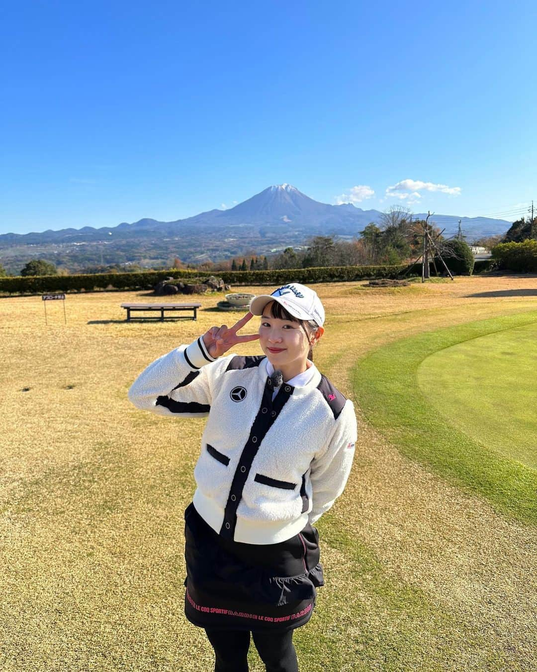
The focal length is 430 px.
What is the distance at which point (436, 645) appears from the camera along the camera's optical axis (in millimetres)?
2484

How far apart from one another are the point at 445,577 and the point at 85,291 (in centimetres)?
2764

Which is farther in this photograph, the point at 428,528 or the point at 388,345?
the point at 388,345

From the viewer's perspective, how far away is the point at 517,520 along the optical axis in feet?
12.0

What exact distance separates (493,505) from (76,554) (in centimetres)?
353

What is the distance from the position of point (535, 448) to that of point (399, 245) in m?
49.0

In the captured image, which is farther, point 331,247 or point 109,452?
point 331,247

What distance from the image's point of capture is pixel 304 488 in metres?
1.79

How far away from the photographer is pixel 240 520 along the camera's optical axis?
66.6 inches

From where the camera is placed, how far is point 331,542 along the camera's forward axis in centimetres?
336

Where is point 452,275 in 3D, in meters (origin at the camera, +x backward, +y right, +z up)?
(-29.92, 12.79, 4.21)

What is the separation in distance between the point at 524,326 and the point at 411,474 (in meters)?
9.09

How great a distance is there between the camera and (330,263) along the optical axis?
161 ft

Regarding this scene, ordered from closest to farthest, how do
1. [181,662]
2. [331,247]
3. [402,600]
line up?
[181,662], [402,600], [331,247]

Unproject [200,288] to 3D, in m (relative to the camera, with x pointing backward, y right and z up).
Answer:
(-22.53, -3.56, 2.49)

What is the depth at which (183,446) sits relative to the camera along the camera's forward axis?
202 inches

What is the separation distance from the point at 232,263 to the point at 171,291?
45429 mm

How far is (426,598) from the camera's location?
9.30 ft

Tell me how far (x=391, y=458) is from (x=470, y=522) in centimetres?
122

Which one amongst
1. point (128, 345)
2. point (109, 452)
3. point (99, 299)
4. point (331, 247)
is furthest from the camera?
point (331, 247)

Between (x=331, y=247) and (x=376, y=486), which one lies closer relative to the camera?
(x=376, y=486)

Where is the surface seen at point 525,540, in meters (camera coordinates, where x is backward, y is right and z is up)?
(-3.39, 2.02, -1.61)

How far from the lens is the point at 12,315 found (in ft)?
49.8
